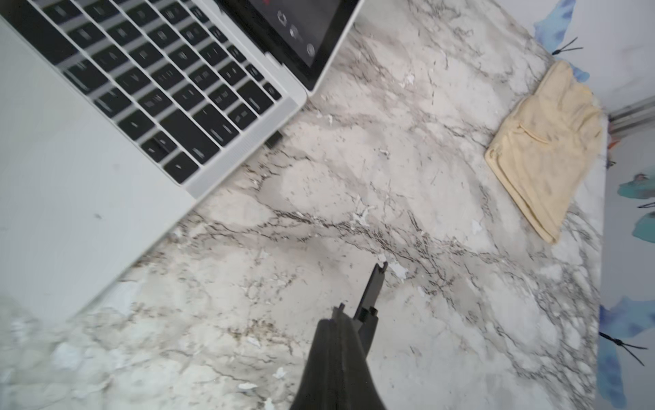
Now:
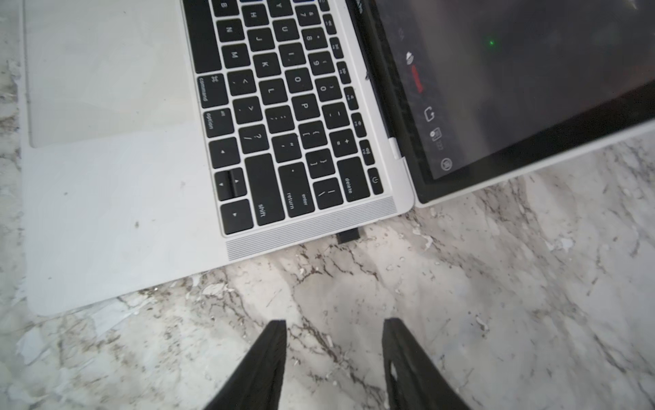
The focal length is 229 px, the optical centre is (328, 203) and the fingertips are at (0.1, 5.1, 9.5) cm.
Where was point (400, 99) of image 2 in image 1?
[259, 21]
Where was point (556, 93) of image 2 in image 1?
out of view
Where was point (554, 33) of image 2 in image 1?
out of view
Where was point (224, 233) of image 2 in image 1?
[178, 183]
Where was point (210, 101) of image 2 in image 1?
[91, 87]
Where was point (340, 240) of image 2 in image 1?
[270, 147]
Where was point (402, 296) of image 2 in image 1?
[330, 161]
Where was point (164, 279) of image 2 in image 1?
[145, 246]
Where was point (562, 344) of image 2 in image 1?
[430, 139]
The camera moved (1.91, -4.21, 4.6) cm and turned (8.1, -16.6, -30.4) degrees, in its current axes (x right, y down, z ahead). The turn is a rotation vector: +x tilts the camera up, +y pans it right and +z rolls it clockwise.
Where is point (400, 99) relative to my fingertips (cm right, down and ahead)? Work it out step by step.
Match in image 1: (259, 21)
Lens distortion: small, but non-square pixels can throw off triangulation
Depth by eye ≈ 14.8 cm
Right of the camera ≈ 4.6 cm
Down from the camera ≈ -6.2 cm
From the fingertips = (right, down, depth) − fingertips = (4.6, -6.2, 14.8) − (0.1, 5.1, 9.5) = (4.5, -11.3, 5.3) cm
Between the fingers? no
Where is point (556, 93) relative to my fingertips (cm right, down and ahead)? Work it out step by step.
Match in image 1: out of view, so can't triangulate
Depth by eye ≈ 8.4 cm
Right of the camera ≈ 8.4 cm
Down from the camera ≈ -3.8 cm
From the fingertips = (right, down, depth) − fingertips = (8.4, -3.8, 8.4) − (0.1, 5.1, 9.5) = (8.3, -8.9, -1.1) cm
Between the fingers? no
